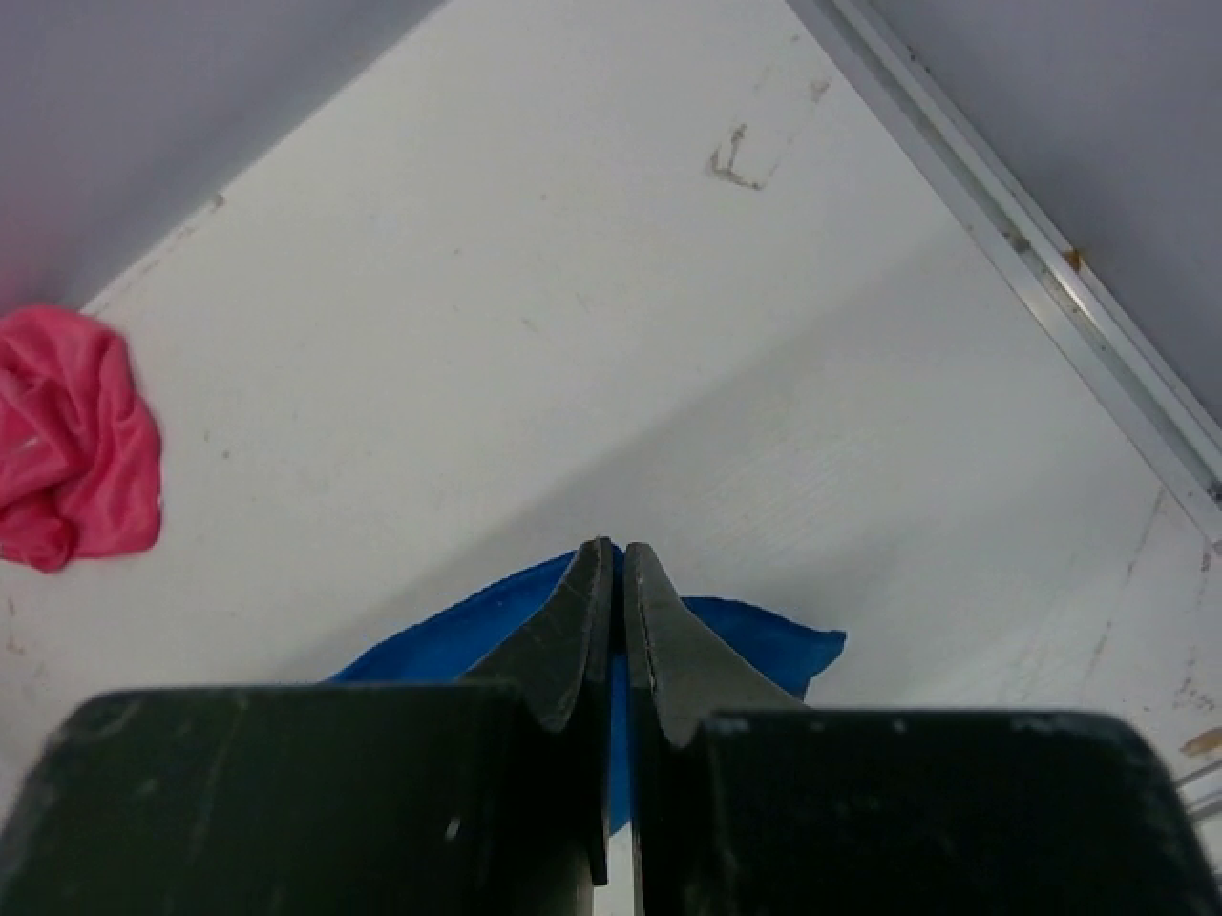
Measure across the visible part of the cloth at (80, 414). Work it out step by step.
Real size ≈ 20.5 cm
Endpoints: (80, 315), (80, 556)
Size in the image = 556 - 315 = 241 px
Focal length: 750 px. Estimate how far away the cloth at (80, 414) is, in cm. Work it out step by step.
Distance = focal length × real size / size in the image = 750 × 20.5 / 241 = 63.8 cm
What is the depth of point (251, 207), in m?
0.614
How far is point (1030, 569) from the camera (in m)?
0.421
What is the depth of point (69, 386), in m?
0.613
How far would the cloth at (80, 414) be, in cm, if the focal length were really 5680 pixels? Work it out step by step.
Distance = focal length × real size / size in the image = 5680 × 20.5 / 241 = 483.2 cm
